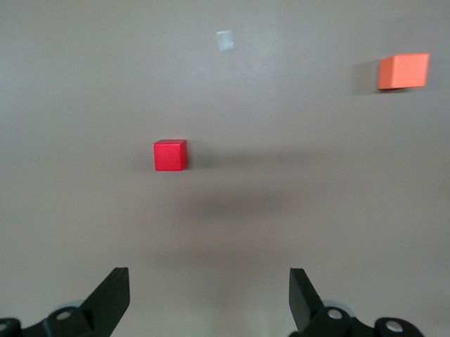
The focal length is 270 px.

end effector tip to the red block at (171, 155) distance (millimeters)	323
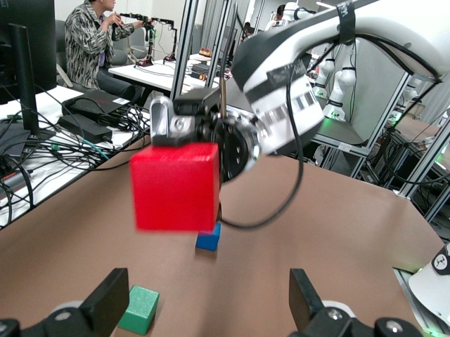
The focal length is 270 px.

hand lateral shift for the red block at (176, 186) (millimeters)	left 36
